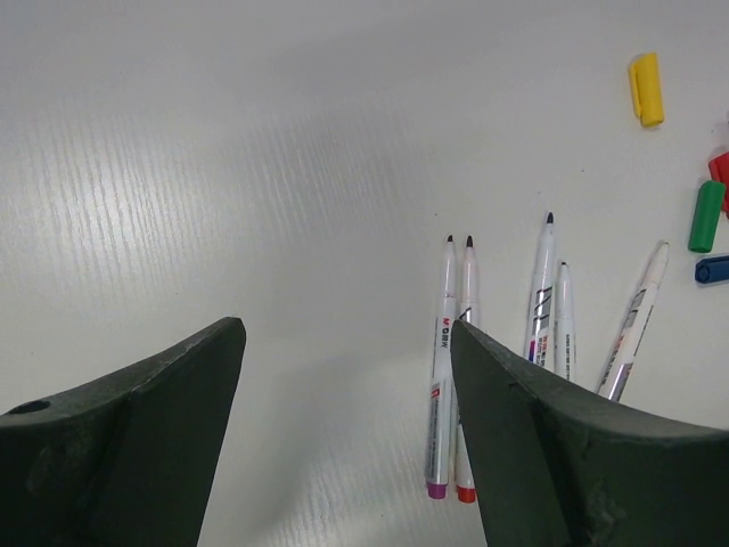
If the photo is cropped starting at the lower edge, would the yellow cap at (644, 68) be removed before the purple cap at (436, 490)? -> no
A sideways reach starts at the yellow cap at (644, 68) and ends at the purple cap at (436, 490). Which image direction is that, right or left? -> left
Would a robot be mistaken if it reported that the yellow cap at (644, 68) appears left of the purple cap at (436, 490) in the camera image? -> yes
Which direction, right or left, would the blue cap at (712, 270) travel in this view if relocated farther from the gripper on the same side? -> right
